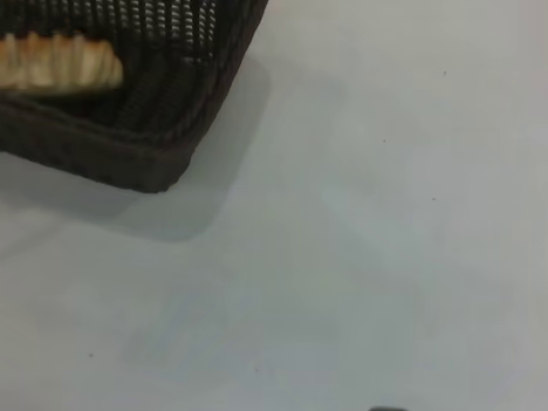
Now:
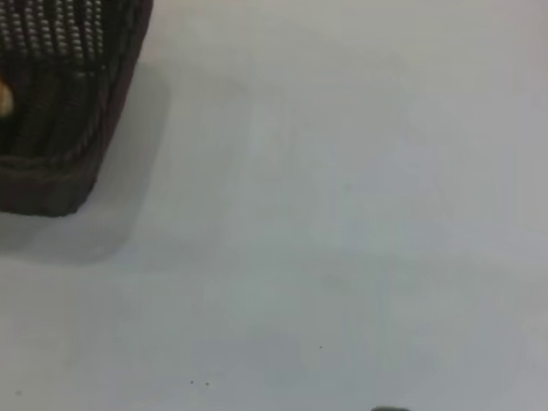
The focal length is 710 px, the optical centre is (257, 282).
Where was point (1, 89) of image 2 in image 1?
[113, 60]
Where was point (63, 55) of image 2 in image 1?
[174, 39]
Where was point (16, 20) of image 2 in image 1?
[135, 0]
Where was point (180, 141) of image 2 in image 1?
[276, 135]
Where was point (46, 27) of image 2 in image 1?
[162, 9]
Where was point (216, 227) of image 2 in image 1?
[299, 223]
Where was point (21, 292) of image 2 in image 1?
[106, 260]
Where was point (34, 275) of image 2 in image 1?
[120, 246]
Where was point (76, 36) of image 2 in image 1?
[189, 22]
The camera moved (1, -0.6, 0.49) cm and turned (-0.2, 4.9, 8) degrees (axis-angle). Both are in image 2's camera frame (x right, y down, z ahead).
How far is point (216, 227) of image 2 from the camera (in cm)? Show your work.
Match in image 1: (299, 223)
Lens distortion: small
Without the rotation = (299, 223) rotated by (0.2, -4.9, -8) degrees = (230, 220)
Disparity in x = 230 - 216 = 14 px
Pixels from centre = 230 - 257 = -27 px
Depth = (focal length · move right - pixels from centre · move ahead) / disparity = (710 · 1 - (-27) · 0.49) / 14 = (710 - (-13.23)) / 14 = 723.23 / 14 = 51.7 cm
